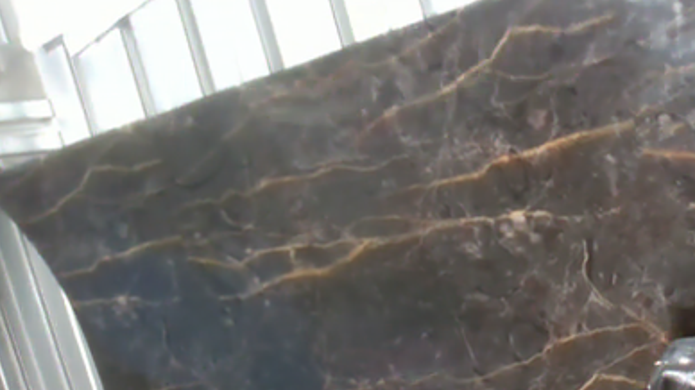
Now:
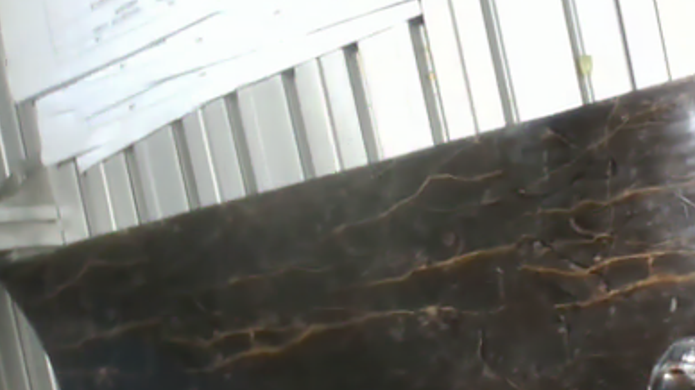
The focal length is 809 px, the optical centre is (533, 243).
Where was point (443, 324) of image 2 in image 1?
[534, 235]
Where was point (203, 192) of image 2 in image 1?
[217, 71]
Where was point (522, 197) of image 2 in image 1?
[642, 52]
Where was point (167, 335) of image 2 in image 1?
[191, 255]
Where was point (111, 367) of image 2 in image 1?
[131, 295]
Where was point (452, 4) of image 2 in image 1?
out of view
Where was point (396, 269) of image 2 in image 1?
[469, 162]
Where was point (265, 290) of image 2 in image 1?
[303, 196]
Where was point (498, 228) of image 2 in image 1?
[608, 98]
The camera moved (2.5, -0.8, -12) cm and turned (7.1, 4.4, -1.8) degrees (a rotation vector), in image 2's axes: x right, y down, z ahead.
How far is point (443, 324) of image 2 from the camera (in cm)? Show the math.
Match in image 1: (534, 235)
Lens distortion: small
With the camera's turn undone = (534, 235) rotated by (-7.1, -4.4, 1.8) degrees = (470, 335)
Parallax in x = 470 − 443 = 27 px
Pixels from centre = 470 − 533 = -63 px
Depth = (focal length × move right − pixels from centre × move ahead) ÷ parallax = (809 × 2.5 − (-63) × (-12)) ÷ 27 = (2022.5 − 756) ÷ 27 = 1266.5 ÷ 27 = 46.9 cm
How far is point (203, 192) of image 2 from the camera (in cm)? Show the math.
Match in image 1: (217, 71)
Lens distortion: small
With the camera's turn undone = (217, 71) rotated by (-7.1, -4.4, 1.8) degrees = (154, 159)
Parallax in x = 154 − 203 = -49 px
Pixels from centre = 154 − 533 = -379 px
Depth = (focal length × move right − pixels from centre × move ahead) ÷ parallax = (809 × 2.5 − (-379) × (-12)) ÷ (-49) = (2022.5 − 4548) ÷ (-49) = -2525.5 ÷ (-49) = 51.5 cm
